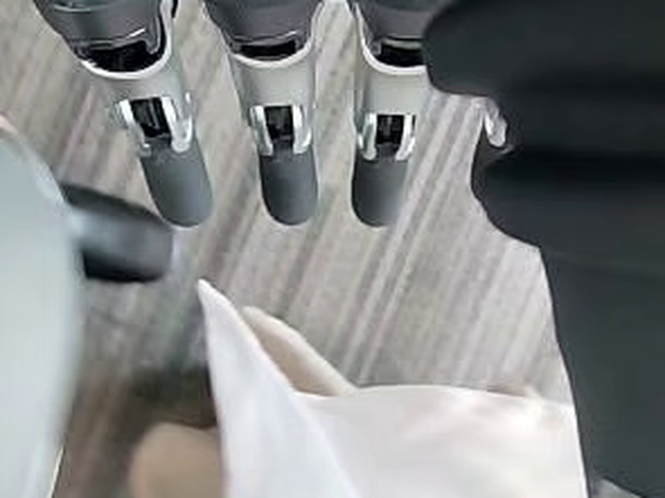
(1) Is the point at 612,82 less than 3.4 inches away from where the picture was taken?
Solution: Yes
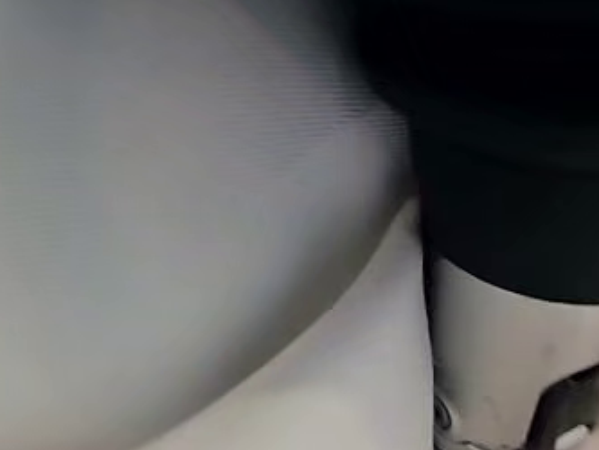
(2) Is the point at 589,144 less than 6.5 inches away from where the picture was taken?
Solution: Yes
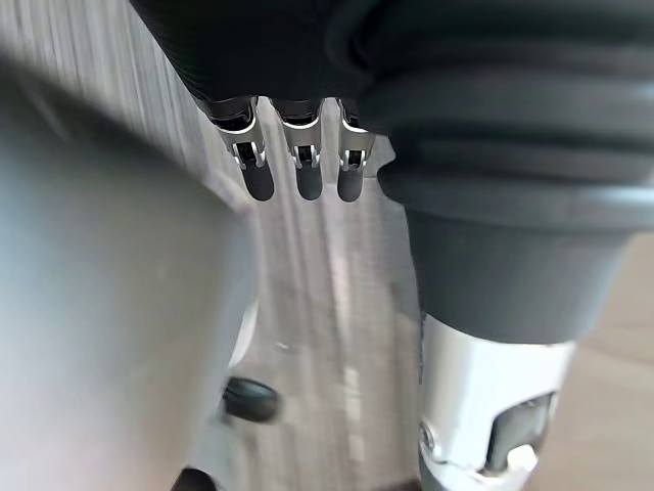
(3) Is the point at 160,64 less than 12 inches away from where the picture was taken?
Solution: No
